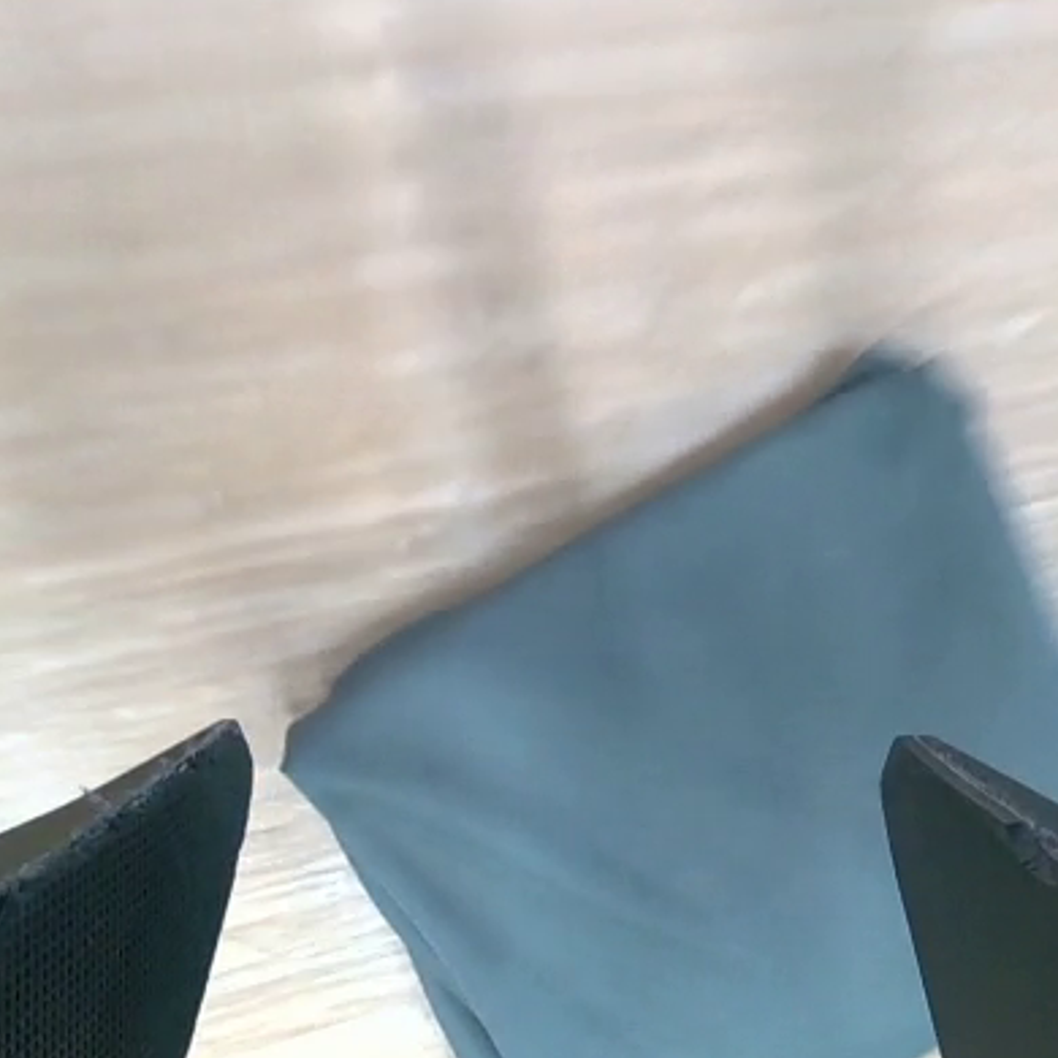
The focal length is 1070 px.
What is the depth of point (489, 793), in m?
0.29
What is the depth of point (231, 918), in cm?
30.4
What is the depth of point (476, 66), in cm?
28.3
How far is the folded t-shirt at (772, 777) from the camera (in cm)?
33.0
